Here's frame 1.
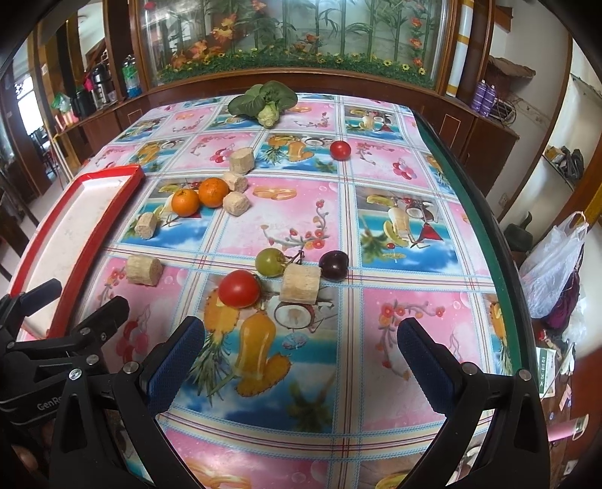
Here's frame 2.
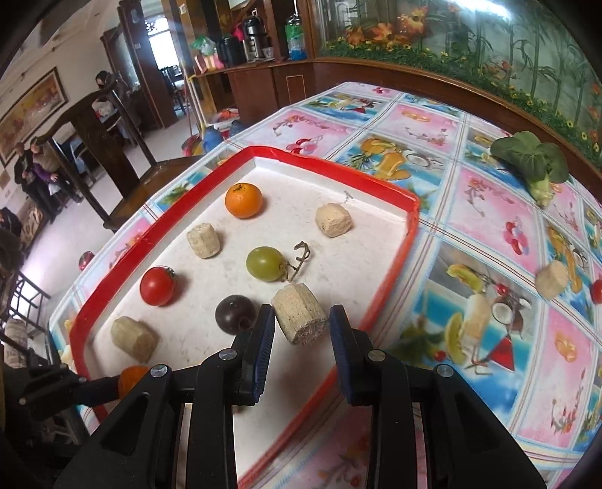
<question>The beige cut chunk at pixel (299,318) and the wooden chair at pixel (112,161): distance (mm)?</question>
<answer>about 995 millimetres</answer>
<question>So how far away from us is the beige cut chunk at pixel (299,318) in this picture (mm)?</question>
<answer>about 109 millimetres</answer>
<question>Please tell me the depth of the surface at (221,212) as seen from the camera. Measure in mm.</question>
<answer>about 224 millimetres</answer>
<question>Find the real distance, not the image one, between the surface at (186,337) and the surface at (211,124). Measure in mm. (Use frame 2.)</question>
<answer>about 1736 millimetres</answer>
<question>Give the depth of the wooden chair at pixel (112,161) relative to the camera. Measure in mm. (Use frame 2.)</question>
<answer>about 645 millimetres</answer>
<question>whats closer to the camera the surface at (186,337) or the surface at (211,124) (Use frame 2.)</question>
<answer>the surface at (186,337)</answer>
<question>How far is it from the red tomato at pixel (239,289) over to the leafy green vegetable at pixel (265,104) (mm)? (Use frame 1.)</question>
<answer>about 365 millimetres</answer>
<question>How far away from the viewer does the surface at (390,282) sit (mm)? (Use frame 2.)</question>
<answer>about 128 millimetres</answer>
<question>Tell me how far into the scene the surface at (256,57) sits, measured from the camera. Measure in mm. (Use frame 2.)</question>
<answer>about 1142 millimetres</answer>
